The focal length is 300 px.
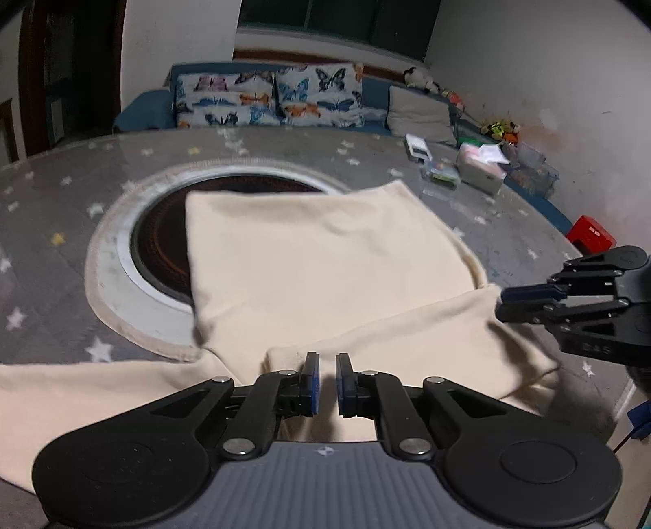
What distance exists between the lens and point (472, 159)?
19.54 inches

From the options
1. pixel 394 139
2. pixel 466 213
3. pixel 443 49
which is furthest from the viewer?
pixel 443 49

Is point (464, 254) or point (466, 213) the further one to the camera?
point (466, 213)

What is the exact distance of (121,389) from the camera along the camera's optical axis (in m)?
0.140

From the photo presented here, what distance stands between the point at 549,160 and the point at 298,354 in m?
2.495

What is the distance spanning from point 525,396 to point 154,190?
44.1 cm

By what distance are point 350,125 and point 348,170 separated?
5.709 ft

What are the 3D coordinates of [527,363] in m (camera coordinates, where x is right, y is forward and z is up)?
(0.168, 0.205, -0.066)

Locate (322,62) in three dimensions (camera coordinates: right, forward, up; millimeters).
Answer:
(-36, 1993, 1836)

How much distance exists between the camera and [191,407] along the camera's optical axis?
7.7cm

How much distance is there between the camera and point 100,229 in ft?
0.799

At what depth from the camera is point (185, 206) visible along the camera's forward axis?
0.988ft

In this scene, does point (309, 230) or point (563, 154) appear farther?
point (563, 154)

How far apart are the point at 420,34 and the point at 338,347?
365.4 centimetres

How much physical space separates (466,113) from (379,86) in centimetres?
98.8

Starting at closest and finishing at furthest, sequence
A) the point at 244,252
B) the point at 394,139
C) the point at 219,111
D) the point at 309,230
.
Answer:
the point at 244,252 < the point at 309,230 < the point at 394,139 < the point at 219,111

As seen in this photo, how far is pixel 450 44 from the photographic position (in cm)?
218.0

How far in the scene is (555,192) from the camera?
5.622 feet

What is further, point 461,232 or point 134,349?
point 461,232

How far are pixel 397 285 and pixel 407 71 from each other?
106.75 inches

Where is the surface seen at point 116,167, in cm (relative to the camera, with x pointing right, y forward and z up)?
(-31.2, 34.1, 17.5)

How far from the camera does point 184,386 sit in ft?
0.488

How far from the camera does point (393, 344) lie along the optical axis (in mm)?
199
